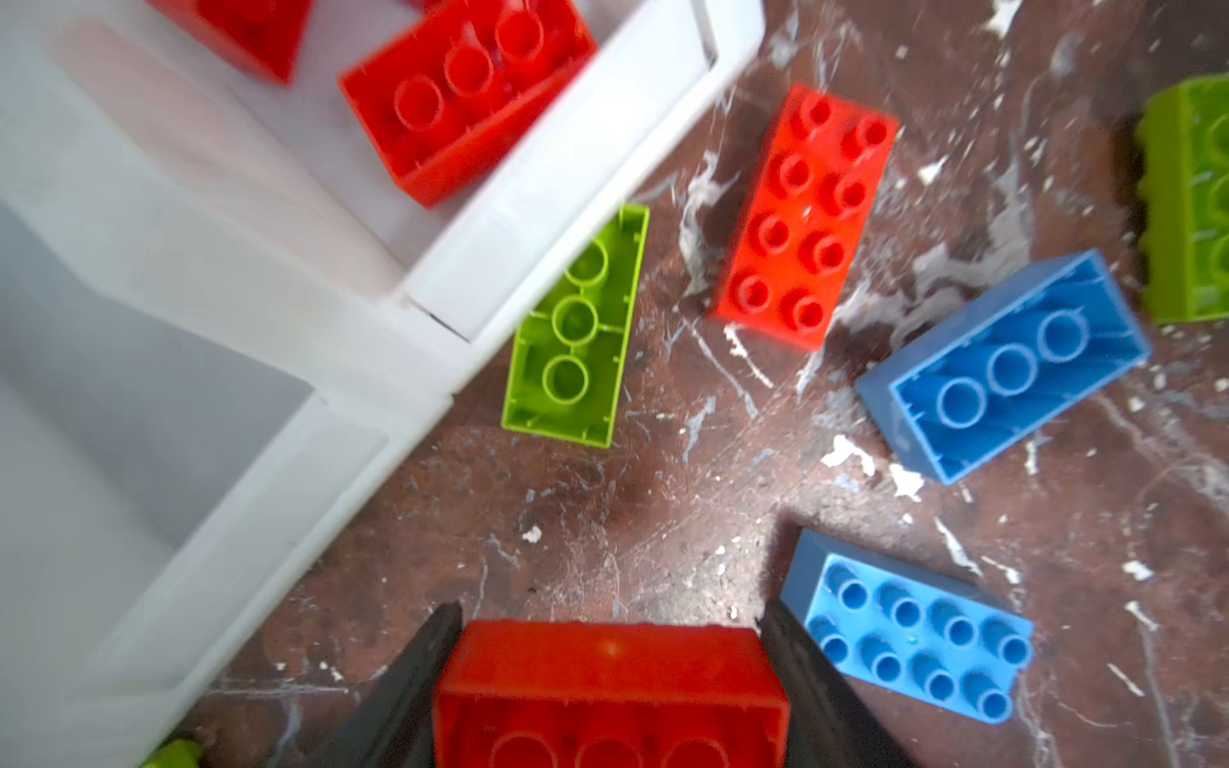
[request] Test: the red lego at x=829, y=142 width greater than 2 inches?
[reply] No.
